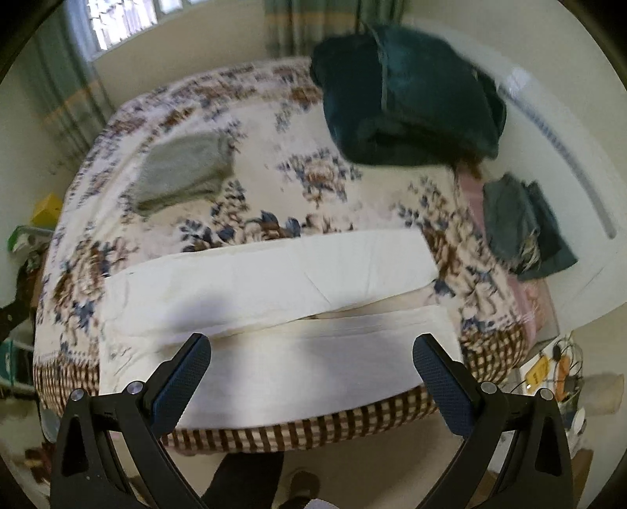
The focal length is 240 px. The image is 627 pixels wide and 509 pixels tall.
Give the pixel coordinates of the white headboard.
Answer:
[588,219]

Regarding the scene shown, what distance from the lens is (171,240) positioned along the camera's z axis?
18.13 inches

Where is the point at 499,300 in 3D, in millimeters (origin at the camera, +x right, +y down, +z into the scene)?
(468, 89, 469)

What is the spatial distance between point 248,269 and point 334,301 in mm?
171

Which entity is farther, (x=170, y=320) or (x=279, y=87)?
(x=279, y=87)

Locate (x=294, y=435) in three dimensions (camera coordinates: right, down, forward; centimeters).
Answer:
(-3.1, 28.7, 33.5)

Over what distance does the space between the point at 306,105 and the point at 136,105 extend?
0.821 metres

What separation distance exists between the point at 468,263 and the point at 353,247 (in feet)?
0.976

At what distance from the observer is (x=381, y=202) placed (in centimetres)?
53.5

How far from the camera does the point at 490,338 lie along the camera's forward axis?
1.405 ft

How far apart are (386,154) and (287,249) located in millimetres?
345

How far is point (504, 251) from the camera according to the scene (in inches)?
20.91

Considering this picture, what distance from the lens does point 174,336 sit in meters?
0.386

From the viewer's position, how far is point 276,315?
1.371ft

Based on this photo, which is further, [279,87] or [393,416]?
[279,87]

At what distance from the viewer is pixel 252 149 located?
1.885 feet

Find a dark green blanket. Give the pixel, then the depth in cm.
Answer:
(412, 97), 42.6 cm

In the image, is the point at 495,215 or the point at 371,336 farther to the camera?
the point at 495,215

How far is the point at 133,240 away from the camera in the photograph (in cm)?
45.2
